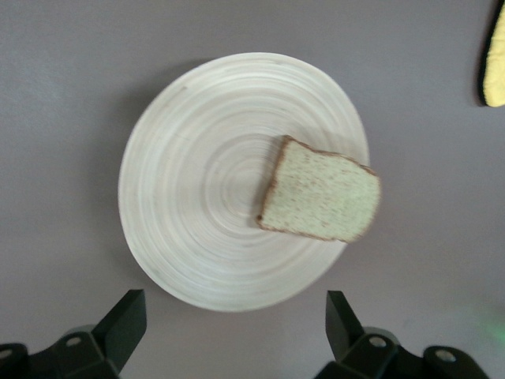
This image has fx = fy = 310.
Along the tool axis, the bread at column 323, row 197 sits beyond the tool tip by 225 mm.
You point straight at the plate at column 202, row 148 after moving 48 mm left and 96 mm up.
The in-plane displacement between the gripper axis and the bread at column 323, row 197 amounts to 97 mm right and 38 mm up.
